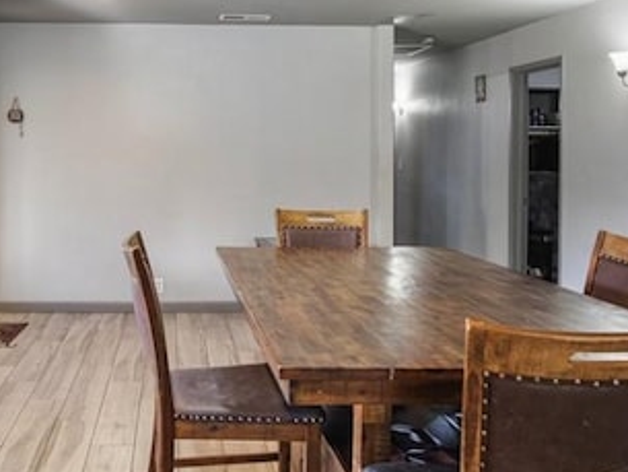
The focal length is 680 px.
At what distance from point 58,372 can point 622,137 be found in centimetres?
388

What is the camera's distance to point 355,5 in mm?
4721

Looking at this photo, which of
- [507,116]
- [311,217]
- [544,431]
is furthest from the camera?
[507,116]

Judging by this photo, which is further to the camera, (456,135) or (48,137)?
(456,135)

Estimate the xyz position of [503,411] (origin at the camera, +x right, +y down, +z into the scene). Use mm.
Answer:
(306, 288, 1271)

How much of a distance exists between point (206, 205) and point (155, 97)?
3.18 feet

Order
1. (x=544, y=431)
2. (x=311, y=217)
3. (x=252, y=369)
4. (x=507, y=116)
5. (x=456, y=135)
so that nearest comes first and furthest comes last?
(x=544, y=431)
(x=252, y=369)
(x=311, y=217)
(x=507, y=116)
(x=456, y=135)

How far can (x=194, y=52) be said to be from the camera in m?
5.32

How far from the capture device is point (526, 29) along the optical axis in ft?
18.9

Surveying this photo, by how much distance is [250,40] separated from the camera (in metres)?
5.41

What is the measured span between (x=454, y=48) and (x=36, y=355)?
4999 millimetres

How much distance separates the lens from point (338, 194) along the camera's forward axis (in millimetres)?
5693

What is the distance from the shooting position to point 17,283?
522cm

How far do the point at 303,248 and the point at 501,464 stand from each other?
2.04 meters

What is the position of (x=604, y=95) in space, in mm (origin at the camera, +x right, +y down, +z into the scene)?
(1920, -972, 4977)

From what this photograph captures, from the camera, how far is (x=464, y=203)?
23.0ft

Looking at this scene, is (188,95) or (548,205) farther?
(548,205)

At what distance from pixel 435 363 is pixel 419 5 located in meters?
3.79

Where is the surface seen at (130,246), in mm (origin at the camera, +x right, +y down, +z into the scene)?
(-515, 30, 1866)

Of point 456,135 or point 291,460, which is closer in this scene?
point 291,460

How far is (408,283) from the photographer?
8.04 ft

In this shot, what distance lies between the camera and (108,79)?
17.1ft

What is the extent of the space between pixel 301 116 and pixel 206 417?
3910 mm
